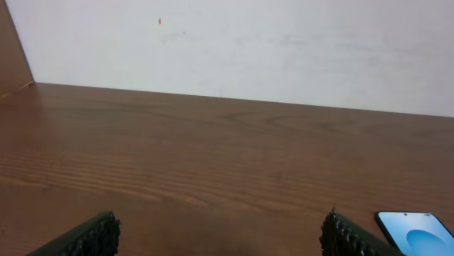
Please report the distance between the fingertips and the phone.
(1) 11 cm
(2) 51 cm
(3) 31 cm
(4) 18 cm

3

